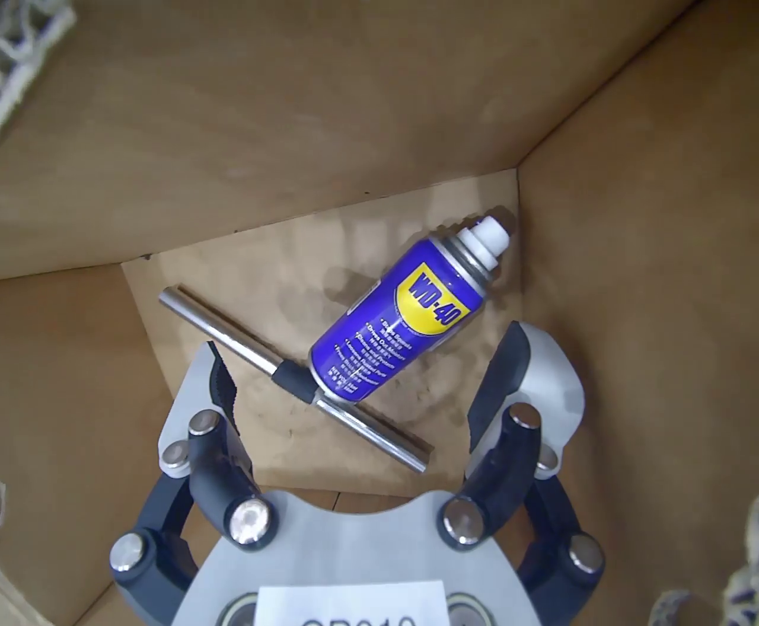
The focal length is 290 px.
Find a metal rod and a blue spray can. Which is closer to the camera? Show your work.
Metal rod: at (410, 450), depth ~ 19.5 cm
Blue spray can: at (436, 286), depth ~ 12.5 cm
Compare the depths: 12.5 < 19.5
Closer to the camera: blue spray can
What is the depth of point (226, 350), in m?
0.22
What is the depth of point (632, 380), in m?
0.08
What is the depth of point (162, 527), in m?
0.07
